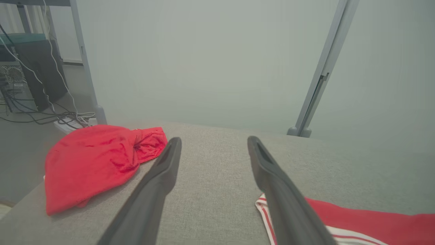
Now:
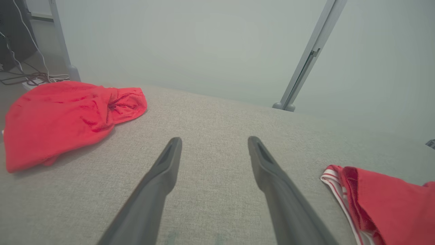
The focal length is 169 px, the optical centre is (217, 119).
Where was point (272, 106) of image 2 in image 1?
[287, 132]
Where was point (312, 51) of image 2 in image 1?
[322, 75]
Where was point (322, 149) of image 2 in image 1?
[344, 178]
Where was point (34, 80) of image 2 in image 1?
[63, 119]
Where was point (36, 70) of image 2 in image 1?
[66, 109]
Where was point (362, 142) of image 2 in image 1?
[387, 167]
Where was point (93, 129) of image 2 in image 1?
[121, 170]
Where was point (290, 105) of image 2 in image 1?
[306, 129]
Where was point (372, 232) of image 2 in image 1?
out of view
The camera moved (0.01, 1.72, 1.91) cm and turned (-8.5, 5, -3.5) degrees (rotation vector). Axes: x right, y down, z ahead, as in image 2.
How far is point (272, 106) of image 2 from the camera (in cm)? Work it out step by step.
Same point in image 1: (287, 132)
Lens distortion: small
Corrected for the turn = (287, 132) rotated by (8.5, -5, 3.5) degrees = (270, 111)
Parallax in y = 111 - 106 = 5 px, too small to triangulate
Depth: about 83.9 cm
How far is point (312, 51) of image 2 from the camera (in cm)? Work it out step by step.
Same point in image 1: (322, 75)
Lens distortion: small
Corrected for the turn = (322, 75) rotated by (8.5, -5, 3.5) degrees = (310, 56)
Parallax in y = 56 - 51 = 5 px, too small to triangulate
Depth: about 69.0 cm
